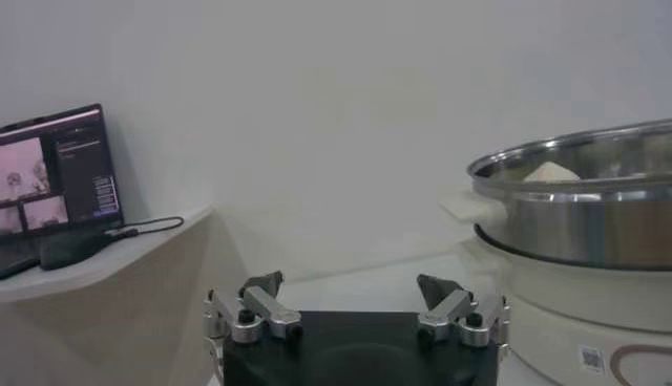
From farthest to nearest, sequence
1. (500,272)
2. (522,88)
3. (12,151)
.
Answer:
1. (12,151)
2. (522,88)
3. (500,272)

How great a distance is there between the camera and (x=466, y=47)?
64.2 centimetres

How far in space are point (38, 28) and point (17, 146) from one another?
24.4 cm

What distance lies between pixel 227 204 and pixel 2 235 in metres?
0.48

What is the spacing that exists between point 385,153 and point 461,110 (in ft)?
0.54

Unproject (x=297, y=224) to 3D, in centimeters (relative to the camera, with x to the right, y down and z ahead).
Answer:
(-8.4, 6.4, 72.9)

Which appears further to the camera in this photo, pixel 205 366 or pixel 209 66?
pixel 205 366

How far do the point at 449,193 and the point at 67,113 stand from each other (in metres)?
0.80

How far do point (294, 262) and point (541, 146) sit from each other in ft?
1.67

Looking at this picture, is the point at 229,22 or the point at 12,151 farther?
the point at 12,151

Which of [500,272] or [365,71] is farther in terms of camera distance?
[365,71]

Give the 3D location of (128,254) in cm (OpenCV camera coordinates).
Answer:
(-29.5, 8.4, 48.3)

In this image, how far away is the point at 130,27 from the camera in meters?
0.68

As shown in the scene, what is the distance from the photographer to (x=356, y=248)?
2.389 ft

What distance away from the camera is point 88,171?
2.318 feet

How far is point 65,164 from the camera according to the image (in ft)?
2.33

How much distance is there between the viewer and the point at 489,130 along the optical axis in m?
0.67

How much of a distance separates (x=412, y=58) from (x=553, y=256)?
468 mm

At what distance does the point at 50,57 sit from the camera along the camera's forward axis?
0.70 m

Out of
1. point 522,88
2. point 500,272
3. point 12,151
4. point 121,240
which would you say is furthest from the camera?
point 12,151

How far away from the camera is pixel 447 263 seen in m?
0.67

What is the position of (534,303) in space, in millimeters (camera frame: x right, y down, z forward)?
(201, 111, 349)

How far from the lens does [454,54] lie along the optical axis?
2.119ft
